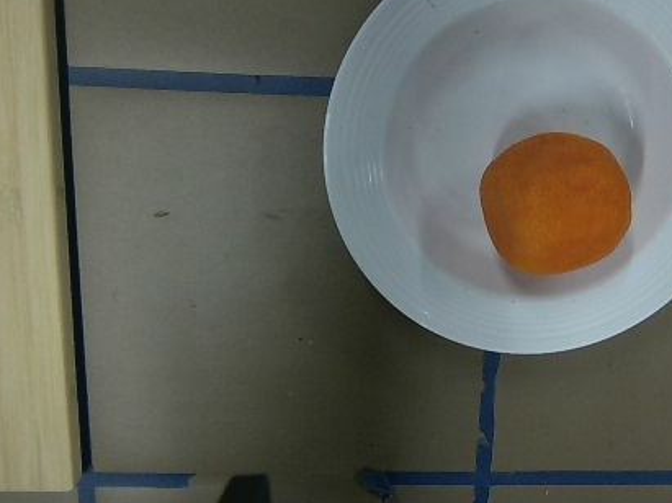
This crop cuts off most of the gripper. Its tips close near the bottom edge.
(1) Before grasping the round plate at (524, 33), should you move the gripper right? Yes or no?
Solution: yes
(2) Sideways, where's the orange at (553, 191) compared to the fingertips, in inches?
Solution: Lining my fingers up with the orange at (553, 191) takes a sideways move of 1.7 in to the right.
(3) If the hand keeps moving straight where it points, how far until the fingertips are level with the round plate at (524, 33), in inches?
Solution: Measured along the approach axis, the fingertips are short of the round plate at (524, 33) by 10.0 in.
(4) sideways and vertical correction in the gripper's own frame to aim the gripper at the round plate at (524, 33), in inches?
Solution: The alignment correction needed for the round plate at (524, 33) in gripper coordinates is 1.2 in to the right and 5.1 in up.
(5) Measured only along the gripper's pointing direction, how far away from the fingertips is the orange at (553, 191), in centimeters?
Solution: The forward offset of the orange at (553, 191) from the gripper's fingertips along the tool axis is 21.0 cm.
